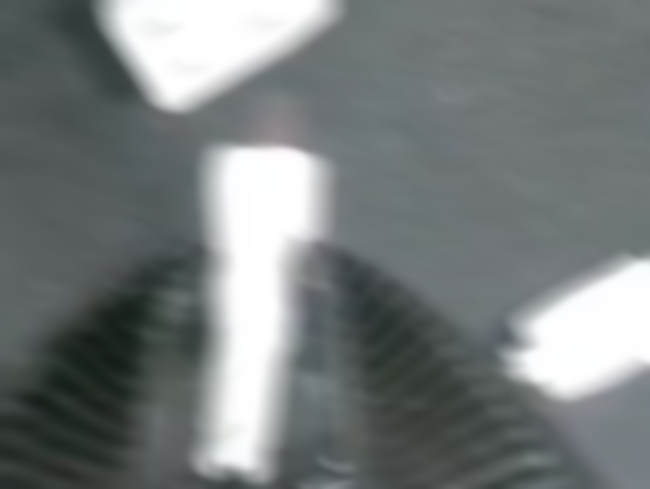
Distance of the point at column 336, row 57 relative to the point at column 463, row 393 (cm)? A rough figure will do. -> Roughly 16 cm
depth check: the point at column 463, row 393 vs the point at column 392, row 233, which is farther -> The point at column 392, row 233
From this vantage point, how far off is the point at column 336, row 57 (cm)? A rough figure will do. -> Roughly 25 cm
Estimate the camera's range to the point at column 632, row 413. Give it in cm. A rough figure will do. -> Roughly 36 cm
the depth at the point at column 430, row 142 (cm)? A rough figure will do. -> Roughly 27 cm
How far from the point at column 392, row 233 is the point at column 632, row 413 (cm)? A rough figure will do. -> Roughly 14 cm
